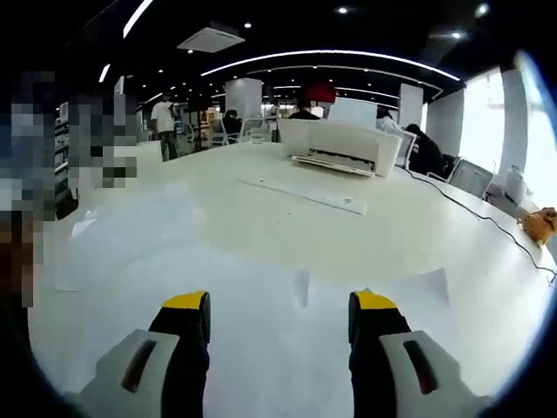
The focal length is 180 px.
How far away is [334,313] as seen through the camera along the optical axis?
138 millimetres

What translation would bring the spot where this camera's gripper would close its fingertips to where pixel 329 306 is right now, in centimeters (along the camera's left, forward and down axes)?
(-3.4, 1.8, 3.0)

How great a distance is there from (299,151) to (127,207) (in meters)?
0.574

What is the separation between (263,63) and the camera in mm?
3794

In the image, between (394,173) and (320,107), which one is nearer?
(394,173)

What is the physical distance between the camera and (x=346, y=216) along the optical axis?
29.0 centimetres

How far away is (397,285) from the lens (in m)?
0.159

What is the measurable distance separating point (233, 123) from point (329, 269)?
3.681 meters

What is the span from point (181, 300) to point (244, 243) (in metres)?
0.141

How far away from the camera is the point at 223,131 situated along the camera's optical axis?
10.468ft

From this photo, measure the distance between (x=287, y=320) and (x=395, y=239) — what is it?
7.86 inches

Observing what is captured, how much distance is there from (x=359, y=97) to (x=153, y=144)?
567.7cm

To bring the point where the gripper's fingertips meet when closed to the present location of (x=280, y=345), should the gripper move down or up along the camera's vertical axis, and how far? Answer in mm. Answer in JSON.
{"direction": "down", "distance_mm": 47}

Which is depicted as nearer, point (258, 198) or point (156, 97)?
point (258, 198)

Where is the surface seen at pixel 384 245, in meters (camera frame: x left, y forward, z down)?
(-0.146, 0.222, 0.046)

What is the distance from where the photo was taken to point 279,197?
34.6 centimetres

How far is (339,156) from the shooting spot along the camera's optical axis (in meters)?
0.598

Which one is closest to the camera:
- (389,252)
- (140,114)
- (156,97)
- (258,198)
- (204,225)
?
(389,252)

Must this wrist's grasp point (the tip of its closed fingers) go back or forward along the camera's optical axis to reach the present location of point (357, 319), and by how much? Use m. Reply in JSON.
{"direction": "back", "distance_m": 0.053}

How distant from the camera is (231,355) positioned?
10.2 cm

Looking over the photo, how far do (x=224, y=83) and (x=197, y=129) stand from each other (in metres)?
1.856

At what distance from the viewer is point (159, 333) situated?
2.13 inches

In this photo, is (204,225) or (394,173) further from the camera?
(394,173)

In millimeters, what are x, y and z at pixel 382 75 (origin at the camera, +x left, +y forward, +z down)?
(-2819, 3343, -3722)

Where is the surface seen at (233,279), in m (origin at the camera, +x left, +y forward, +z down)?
(0.046, 0.173, 0.068)

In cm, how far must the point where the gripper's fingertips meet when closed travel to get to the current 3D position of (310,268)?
6.6

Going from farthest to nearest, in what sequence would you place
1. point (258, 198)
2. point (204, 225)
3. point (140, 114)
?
point (140, 114), point (258, 198), point (204, 225)
